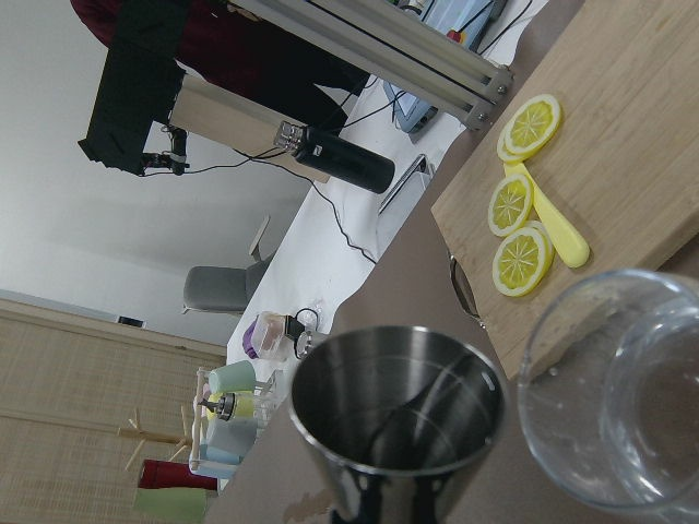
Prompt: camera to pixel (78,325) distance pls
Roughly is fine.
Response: approx. 209 cm

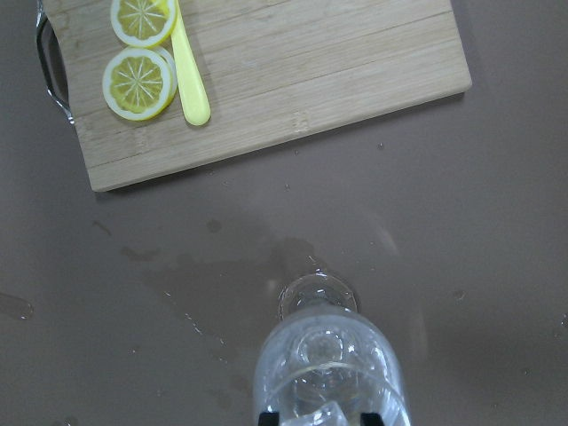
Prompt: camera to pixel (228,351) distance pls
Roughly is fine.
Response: approx. 36 cm

